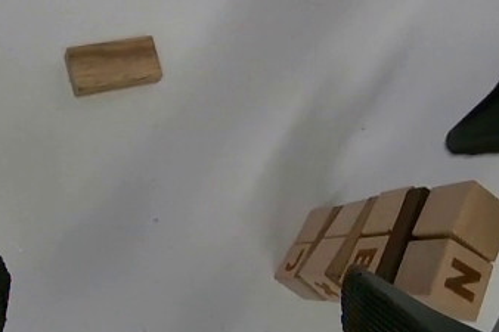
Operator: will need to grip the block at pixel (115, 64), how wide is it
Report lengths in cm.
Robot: 3.2
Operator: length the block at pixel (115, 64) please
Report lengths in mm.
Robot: 60
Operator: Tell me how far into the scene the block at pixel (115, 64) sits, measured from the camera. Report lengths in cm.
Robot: 38.0
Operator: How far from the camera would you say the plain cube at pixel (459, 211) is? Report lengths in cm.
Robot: 27.4
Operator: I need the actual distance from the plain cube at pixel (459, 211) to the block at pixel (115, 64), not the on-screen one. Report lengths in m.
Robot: 0.228
